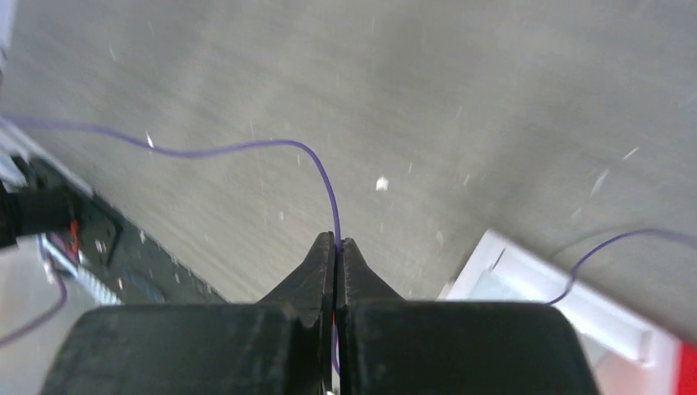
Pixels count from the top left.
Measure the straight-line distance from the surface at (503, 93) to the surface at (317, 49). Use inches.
Straight line: 6.3 inches.

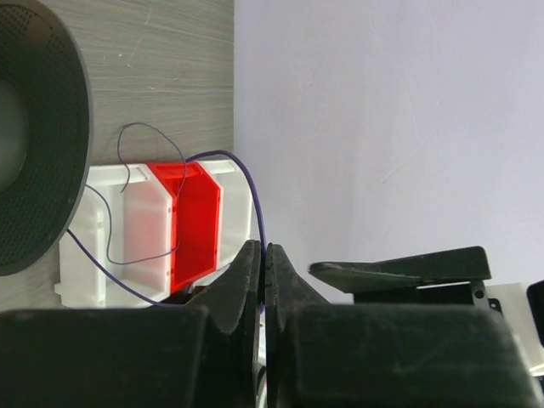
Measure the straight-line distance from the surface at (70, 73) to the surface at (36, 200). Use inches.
Straight line: 3.3 inches.

